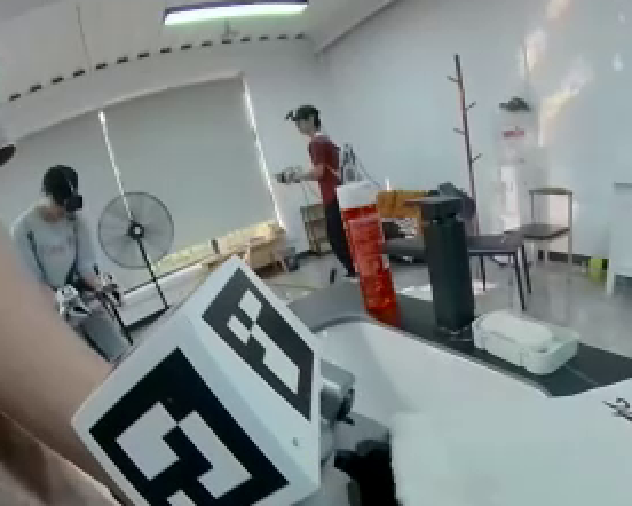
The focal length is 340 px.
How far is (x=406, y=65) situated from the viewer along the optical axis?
143.26 inches

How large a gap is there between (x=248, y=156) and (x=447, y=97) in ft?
8.992

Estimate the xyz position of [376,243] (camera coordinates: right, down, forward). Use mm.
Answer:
(96, -17, 568)

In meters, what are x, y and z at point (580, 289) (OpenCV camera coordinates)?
(1.789, 0.158, 1.928)

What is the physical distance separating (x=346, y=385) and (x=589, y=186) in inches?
115.06

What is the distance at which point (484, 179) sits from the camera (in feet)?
9.844

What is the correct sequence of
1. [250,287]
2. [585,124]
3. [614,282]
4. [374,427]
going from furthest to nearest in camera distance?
1. [585,124]
2. [614,282]
3. [374,427]
4. [250,287]

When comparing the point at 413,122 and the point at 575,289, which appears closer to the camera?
the point at 575,289

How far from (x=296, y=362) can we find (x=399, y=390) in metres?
0.405

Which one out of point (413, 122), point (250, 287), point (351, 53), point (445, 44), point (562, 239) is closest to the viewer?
point (250, 287)

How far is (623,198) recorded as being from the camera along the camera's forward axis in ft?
5.235

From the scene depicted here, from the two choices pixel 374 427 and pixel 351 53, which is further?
pixel 351 53

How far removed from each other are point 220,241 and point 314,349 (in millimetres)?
4945

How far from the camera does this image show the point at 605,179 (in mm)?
2044

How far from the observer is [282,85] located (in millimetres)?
5011

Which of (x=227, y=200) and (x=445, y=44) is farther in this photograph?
(x=227, y=200)

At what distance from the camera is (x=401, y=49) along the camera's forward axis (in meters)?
3.627

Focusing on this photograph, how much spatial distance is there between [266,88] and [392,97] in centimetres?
186.9

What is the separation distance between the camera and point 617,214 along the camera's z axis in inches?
65.11

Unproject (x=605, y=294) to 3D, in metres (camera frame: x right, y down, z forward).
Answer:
(1.889, 0.165, 1.773)

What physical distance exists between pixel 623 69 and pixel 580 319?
5.997ft

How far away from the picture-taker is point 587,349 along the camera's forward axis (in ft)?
0.993

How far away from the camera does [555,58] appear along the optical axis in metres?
2.217
